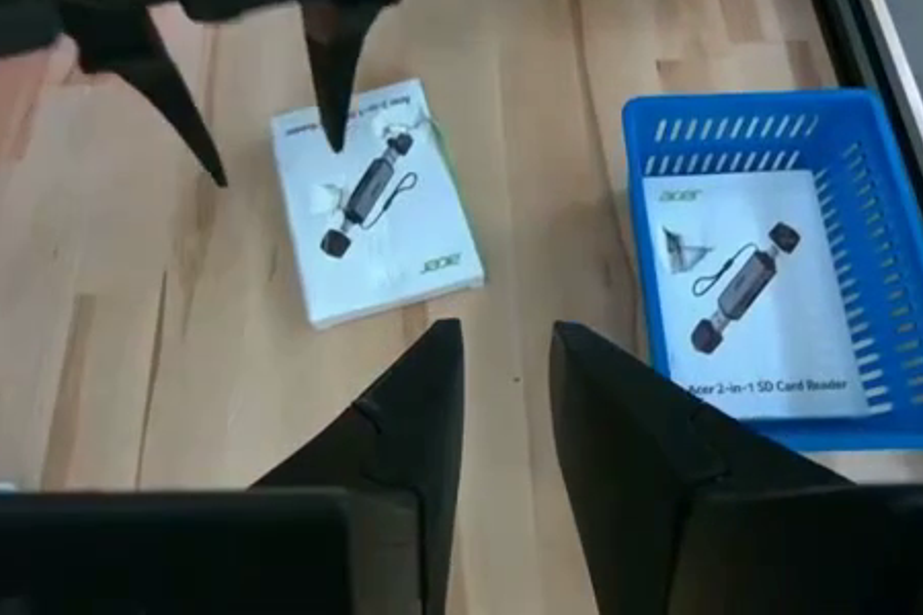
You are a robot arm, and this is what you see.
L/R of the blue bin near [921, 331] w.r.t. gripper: right
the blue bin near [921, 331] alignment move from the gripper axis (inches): right by 6.9, down by 2.7
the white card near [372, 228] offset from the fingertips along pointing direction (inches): 8.2
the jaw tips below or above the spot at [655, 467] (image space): above
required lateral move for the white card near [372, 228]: left
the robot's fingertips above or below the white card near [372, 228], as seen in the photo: below
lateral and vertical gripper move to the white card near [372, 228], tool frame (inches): left by 2.0, down by 2.0
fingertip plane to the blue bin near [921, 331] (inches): 5.4
